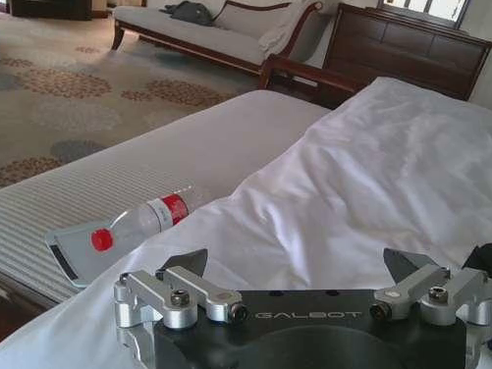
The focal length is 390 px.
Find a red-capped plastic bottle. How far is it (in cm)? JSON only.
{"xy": [141, 222], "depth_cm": 59.9}
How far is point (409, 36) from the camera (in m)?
2.882
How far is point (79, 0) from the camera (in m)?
4.047
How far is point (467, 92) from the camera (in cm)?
287.5
